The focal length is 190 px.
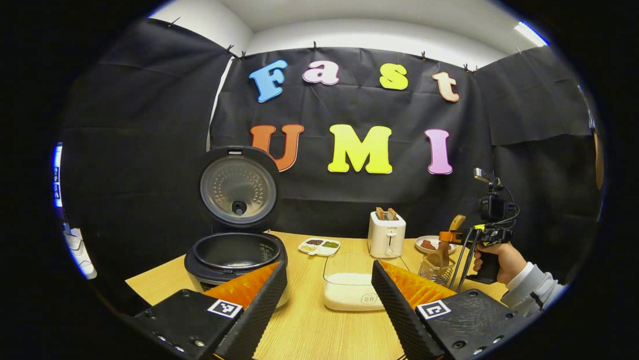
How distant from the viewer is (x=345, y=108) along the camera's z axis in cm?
91.1

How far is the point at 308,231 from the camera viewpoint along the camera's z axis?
0.906 meters

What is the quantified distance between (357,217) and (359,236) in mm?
111

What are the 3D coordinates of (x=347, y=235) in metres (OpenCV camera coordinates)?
(0.138, 0.319, 0.887)

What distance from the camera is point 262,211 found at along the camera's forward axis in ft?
1.475

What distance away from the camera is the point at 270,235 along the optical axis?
454mm

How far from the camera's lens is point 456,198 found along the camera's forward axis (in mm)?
804

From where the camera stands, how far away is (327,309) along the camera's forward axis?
12.21 inches

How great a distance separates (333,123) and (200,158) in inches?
28.01

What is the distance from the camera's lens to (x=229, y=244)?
0.408m

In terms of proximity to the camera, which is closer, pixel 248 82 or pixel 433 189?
pixel 433 189

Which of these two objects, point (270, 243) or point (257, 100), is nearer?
point (270, 243)

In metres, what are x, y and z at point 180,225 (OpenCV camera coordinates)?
(-0.765, 0.270, 0.771)

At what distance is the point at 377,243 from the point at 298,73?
107.7 cm

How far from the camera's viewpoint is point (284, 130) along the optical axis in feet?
3.092

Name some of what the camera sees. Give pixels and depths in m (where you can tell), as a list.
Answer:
- plate (430, 244): 0.596 m
- white toaster (386, 235): 0.542 m
- rice cooker (237, 260): 0.412 m
- chopstick holder (435, 270)
- small divided dish (319, 246): 0.683 m
- wooden spoon (456, 222)

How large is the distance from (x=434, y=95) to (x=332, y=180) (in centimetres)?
81.9
